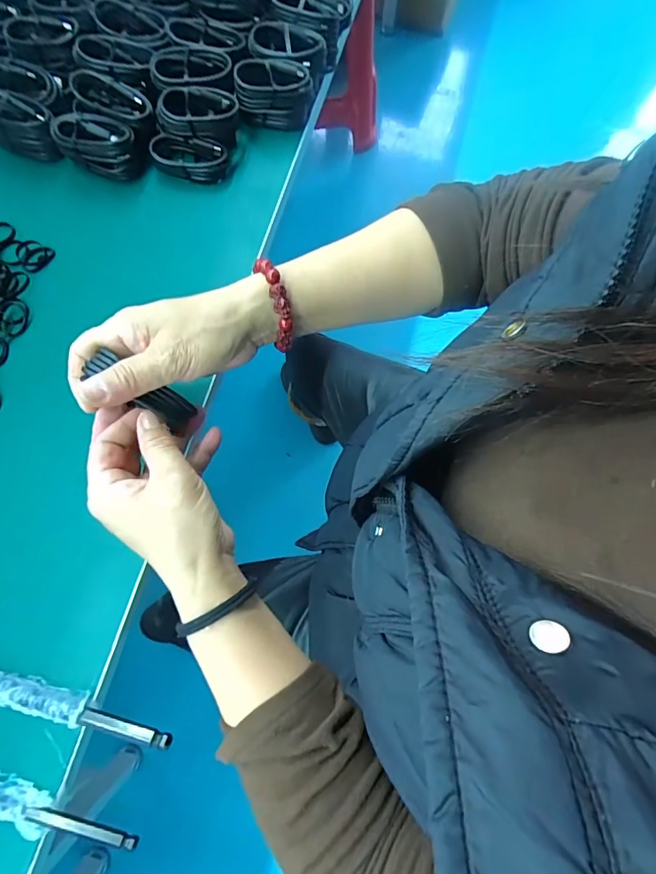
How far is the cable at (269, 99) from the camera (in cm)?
42.8
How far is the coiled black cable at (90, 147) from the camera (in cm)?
41.0
